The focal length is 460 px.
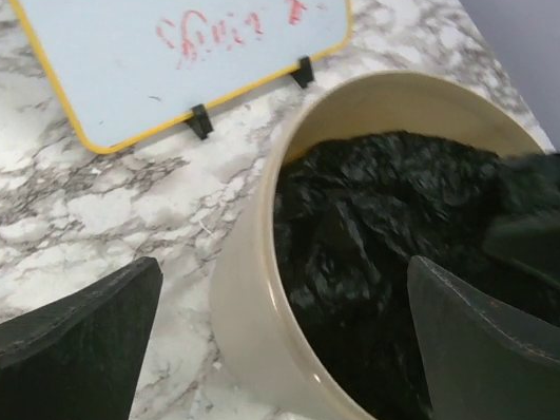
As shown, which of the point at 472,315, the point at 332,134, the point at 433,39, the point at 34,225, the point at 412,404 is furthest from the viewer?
the point at 433,39

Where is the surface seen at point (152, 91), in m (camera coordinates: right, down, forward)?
(-0.123, -0.115, 0.449)

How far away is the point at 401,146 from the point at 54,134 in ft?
1.098

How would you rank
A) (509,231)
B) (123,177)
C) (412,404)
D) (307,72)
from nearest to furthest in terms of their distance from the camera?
(509,231) → (412,404) → (123,177) → (307,72)

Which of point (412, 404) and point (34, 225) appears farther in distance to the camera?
point (34, 225)

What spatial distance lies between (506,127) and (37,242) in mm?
405

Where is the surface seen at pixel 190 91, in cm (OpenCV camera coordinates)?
(-9.1, -12.2, 47.3)

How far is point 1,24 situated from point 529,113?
73.0cm

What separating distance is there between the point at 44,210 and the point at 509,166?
1.292 feet

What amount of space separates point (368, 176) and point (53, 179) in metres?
0.300

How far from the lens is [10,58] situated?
1.544 feet

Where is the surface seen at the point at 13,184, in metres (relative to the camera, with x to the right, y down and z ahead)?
(-0.245, -0.024, 0.431)

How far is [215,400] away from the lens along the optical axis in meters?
0.422

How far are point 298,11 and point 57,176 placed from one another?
310 mm

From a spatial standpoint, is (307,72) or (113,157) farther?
(307,72)

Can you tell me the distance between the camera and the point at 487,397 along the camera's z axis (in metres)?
0.085

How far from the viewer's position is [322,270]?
0.259 meters

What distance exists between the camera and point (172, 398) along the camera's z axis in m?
0.412

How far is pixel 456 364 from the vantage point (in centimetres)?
10.2

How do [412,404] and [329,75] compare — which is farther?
[329,75]

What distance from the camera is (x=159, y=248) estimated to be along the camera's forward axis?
453 mm

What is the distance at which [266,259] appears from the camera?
22.4 centimetres

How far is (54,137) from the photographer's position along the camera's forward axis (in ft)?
1.502
